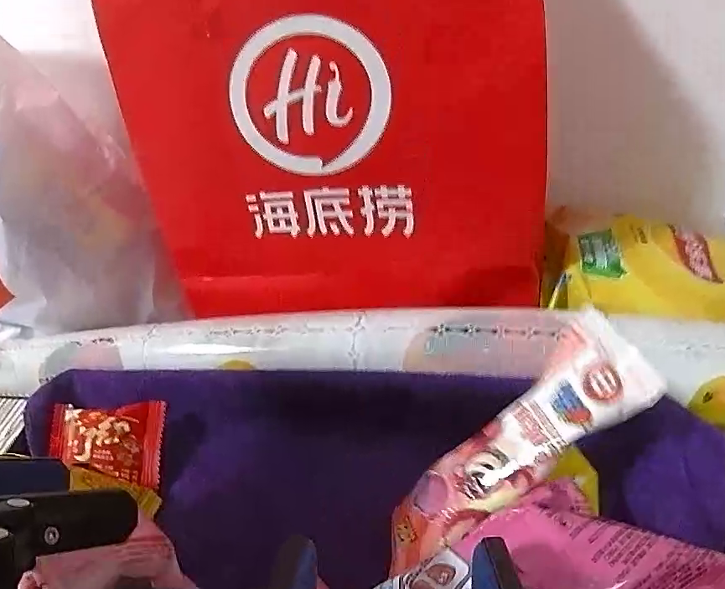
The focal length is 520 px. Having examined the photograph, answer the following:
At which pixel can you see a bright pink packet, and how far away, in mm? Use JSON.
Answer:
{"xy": [644, 571], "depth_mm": 110}

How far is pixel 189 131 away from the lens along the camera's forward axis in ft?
0.874

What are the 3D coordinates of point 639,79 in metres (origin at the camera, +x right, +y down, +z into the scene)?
(0.174, -0.154, 0.286)

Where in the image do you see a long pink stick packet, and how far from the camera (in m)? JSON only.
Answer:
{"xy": [552, 421], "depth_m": 0.157}

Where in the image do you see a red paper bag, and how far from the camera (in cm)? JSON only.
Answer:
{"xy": [334, 127], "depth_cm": 24.6}

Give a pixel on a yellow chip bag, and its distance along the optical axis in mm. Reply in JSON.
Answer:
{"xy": [653, 261], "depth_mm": 276}

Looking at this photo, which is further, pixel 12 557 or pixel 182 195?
pixel 182 195

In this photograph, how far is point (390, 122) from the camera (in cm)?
23.8

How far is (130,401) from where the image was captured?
26.7 cm

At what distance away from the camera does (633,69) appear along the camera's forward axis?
28.4 centimetres

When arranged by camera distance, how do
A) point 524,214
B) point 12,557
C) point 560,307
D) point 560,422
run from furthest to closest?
1. point 560,307
2. point 524,214
3. point 560,422
4. point 12,557

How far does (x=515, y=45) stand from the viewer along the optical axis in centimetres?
20.0

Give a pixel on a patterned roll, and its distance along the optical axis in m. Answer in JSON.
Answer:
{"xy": [301, 341], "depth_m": 0.253}

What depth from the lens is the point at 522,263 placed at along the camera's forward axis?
0.851 ft

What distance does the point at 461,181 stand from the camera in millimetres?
243

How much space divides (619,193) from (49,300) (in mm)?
401

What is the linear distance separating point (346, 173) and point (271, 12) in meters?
0.092

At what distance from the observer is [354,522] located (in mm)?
200

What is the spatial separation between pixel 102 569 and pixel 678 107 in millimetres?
409

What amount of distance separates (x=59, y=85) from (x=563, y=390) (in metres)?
0.379

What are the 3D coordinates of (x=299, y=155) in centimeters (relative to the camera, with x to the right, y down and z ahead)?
(-3.2, -7.3, 26.0)

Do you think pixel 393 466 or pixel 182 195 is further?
pixel 182 195
